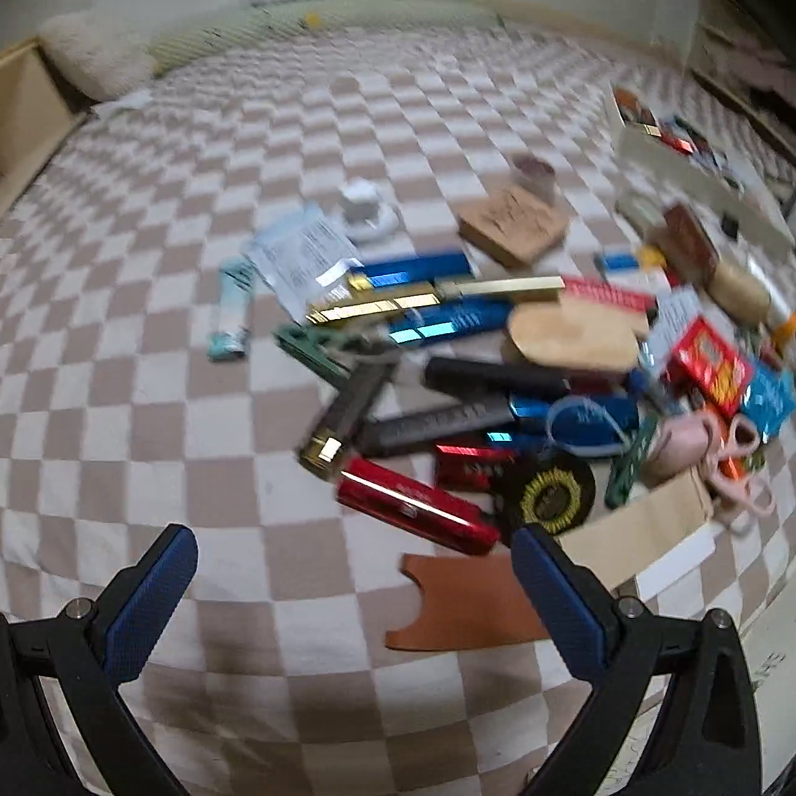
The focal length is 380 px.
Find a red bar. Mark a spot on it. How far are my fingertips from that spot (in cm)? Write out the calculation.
Where the fingertips would meet: at (351, 517), depth ≈ 13.1 cm
Red bar: at (416, 506), depth ≈ 16.9 cm
Forward = object depth − fingertip depth = 16.9 − 13.1 = 3.8 cm
Right of the fingertips ≈ 3.0 cm
Down from the fingertips ≈ 0.5 cm
Total distance = √(forward² + right² + down²) = √(3.8² + 3.0² + 0.5²) = 4.9 cm
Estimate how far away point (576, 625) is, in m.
0.064
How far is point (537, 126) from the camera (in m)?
0.304
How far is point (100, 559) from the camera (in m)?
0.166
